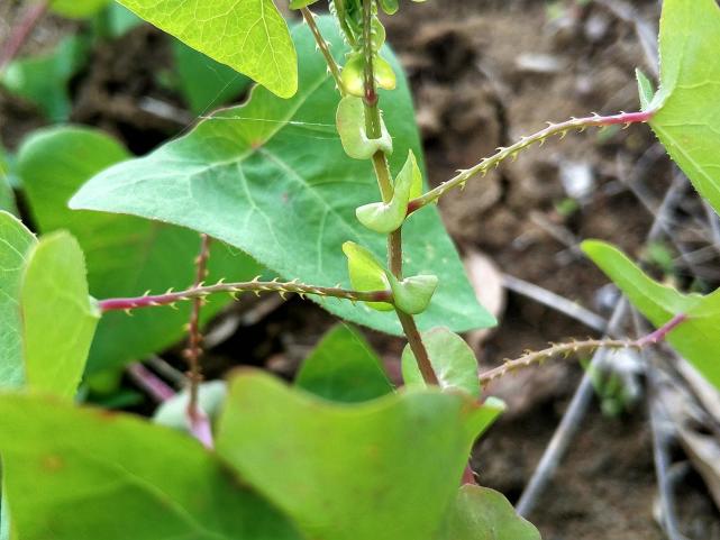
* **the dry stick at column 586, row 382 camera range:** 24cm
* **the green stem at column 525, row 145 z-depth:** 15cm
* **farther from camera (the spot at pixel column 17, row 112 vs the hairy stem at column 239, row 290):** the spot at pixel column 17, row 112
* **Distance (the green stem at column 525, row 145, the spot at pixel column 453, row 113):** 16cm
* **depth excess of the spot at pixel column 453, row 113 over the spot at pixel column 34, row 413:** 19cm
